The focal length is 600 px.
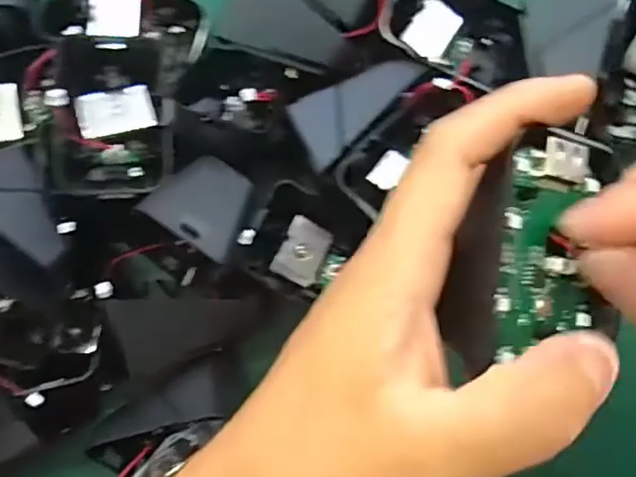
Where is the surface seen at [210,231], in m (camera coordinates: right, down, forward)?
(-0.042, -0.003, 0.231)

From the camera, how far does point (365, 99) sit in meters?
0.25

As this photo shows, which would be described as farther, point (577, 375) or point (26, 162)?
point (26, 162)

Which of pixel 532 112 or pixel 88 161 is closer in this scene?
pixel 532 112

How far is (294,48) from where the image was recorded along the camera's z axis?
0.854ft

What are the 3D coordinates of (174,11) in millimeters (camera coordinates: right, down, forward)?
(-67, -106, 279)

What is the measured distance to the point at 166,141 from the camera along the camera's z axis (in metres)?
0.24

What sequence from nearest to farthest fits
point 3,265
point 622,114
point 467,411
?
point 467,411 → point 3,265 → point 622,114

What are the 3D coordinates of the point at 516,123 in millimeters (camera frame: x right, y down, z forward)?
(51, -29, 154)

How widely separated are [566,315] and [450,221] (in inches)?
1.78

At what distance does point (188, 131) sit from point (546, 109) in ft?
0.45

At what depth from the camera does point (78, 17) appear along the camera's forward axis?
27.4 centimetres

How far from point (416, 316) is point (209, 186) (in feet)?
0.39

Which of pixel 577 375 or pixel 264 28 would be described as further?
pixel 264 28

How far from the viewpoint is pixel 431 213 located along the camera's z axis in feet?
0.50

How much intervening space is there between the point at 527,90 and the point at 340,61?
0.393 feet

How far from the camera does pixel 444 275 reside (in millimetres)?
153

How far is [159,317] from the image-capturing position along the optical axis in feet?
0.95

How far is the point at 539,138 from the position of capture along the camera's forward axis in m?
0.16

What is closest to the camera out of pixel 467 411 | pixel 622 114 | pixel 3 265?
pixel 467 411

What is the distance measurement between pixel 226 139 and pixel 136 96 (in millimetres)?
51

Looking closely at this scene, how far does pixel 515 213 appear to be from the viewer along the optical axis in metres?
0.16
